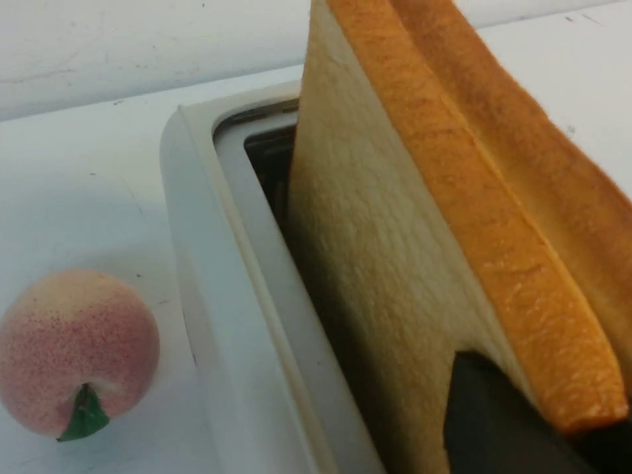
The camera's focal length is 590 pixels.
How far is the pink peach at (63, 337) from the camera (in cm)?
28.4
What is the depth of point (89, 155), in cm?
43.3
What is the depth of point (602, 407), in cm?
8.8
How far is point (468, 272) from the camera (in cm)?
10.6
